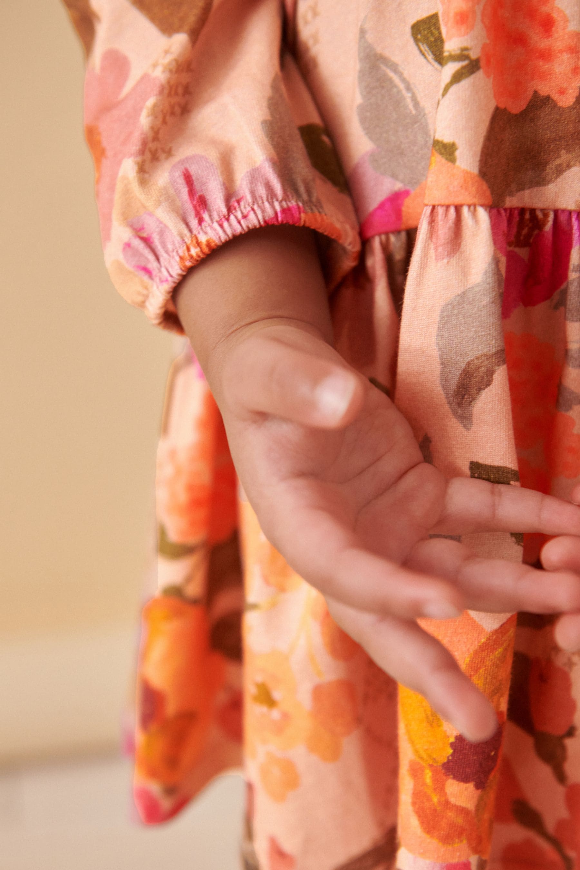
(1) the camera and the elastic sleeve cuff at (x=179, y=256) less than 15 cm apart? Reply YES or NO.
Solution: NO
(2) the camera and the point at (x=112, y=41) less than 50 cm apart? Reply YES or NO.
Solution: YES
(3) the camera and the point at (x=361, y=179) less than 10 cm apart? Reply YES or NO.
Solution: NO
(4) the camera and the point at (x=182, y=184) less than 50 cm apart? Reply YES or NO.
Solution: YES
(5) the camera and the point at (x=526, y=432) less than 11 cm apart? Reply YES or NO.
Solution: NO
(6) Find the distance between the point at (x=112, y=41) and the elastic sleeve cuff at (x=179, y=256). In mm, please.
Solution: roughly 83 mm
